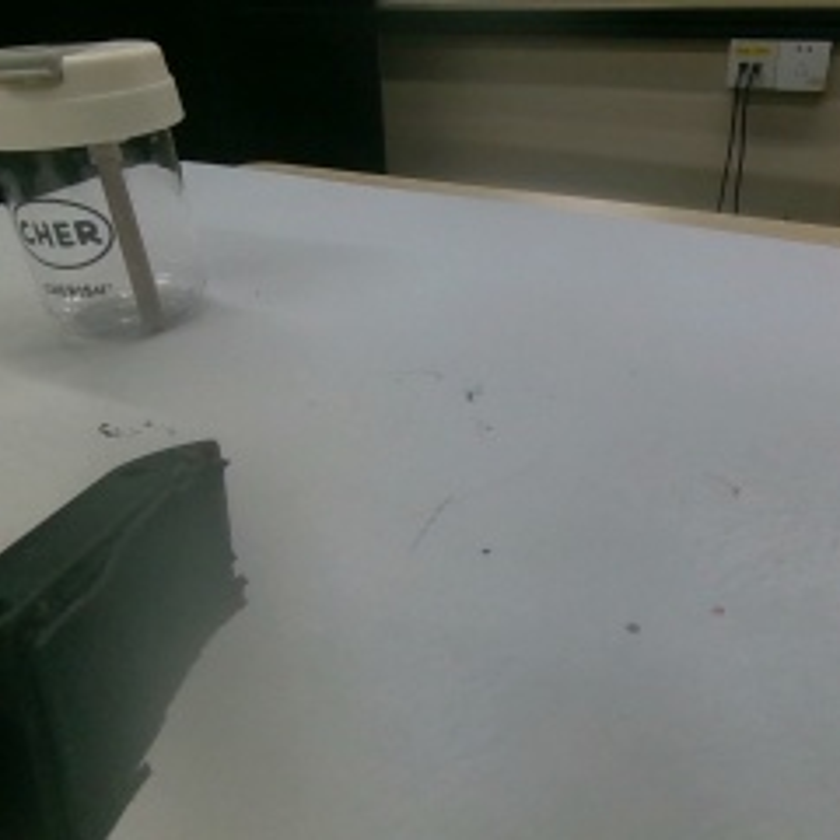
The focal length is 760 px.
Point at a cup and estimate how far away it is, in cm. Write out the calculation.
Location: (68, 110)
Opposite edges: (57, 47), (98, 335)
Size in the image = √((98 − 57)² + (335 − 47)²) = 291 px
Physical size ≈ 11.4 cm
Distance from the camera = focal length × physical size ÷ size in the image = 760 × 11.4 ÷ 291 = 29.8 cm
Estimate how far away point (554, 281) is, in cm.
37.6
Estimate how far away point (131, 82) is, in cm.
29.0
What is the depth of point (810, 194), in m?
1.445
